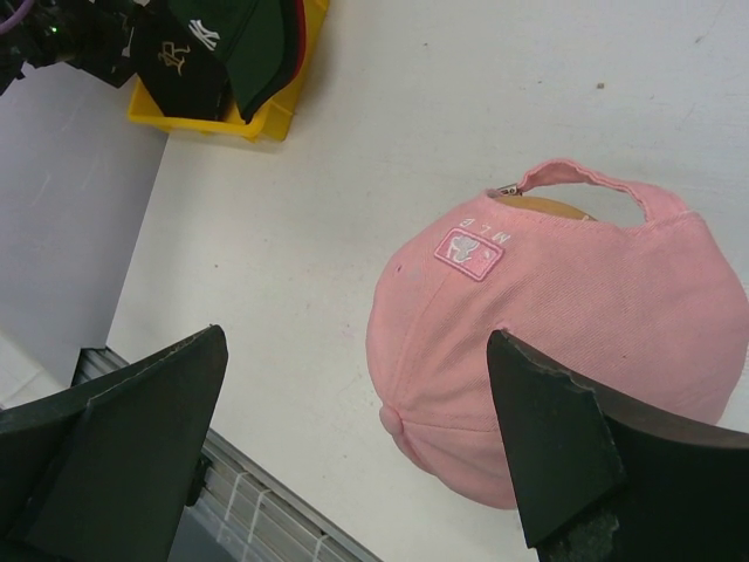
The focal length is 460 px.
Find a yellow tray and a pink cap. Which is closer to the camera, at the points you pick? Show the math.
Yellow tray: pixel (272, 122), depth ≈ 59.7 cm
Pink cap: pixel (640, 307), depth ≈ 16.7 cm
Depths: 16.7 < 59.7
Answer: pink cap
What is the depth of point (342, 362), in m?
0.513
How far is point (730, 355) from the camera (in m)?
0.171
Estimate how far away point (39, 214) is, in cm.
73.8
